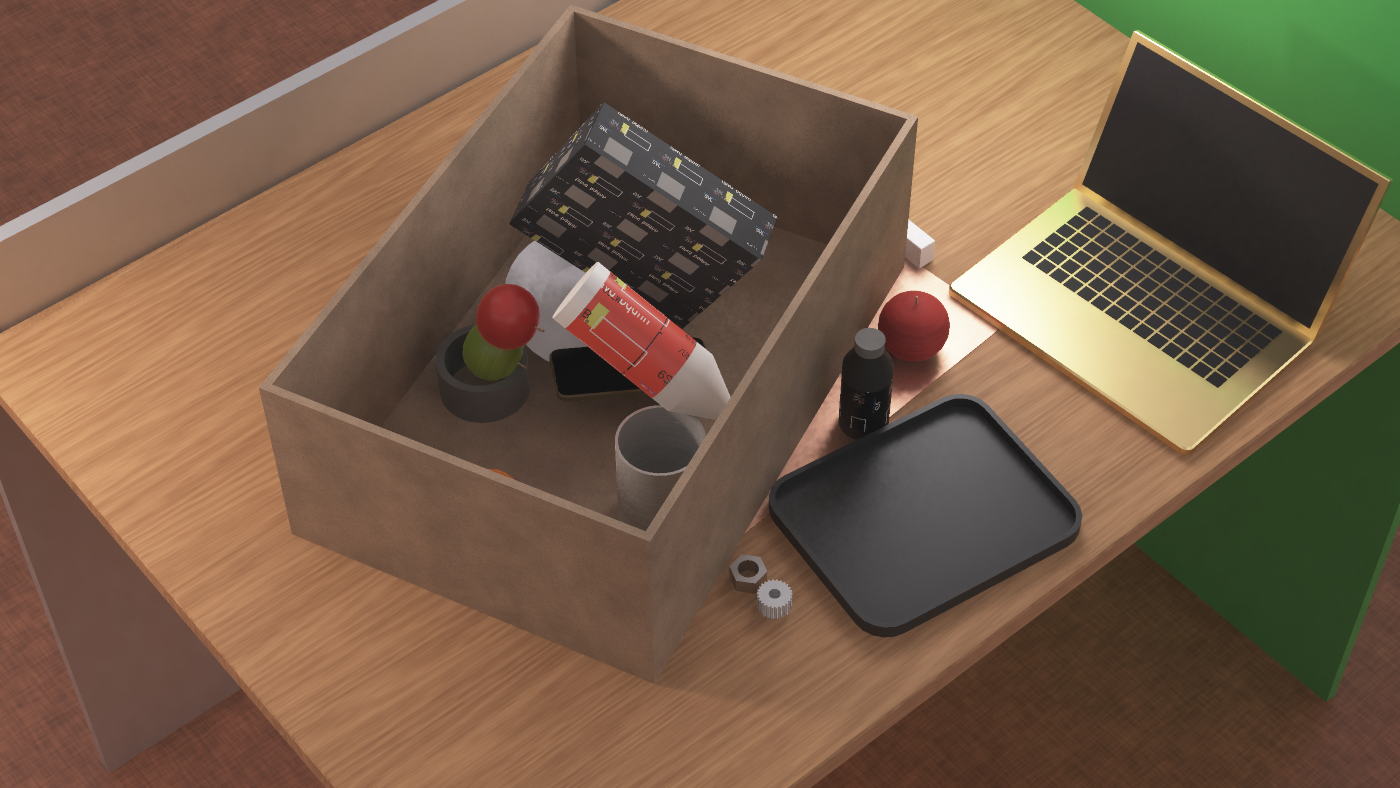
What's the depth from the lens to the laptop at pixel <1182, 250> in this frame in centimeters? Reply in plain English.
Close to 249 centimeters.
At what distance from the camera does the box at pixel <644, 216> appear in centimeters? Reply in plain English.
The camera is 227 centimeters from the box at pixel <644, 216>.
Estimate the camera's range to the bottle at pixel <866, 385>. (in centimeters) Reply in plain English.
227 centimeters or so.
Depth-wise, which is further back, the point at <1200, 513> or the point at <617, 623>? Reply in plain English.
The point at <1200, 513> lies farther out.
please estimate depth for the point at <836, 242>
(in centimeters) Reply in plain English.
Around 222 centimeters.
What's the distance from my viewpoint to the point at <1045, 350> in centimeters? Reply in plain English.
The depth is 240 centimeters.
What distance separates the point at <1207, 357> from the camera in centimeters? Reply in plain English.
About 240 centimeters from the camera.
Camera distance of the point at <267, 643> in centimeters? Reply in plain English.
About 218 centimeters.
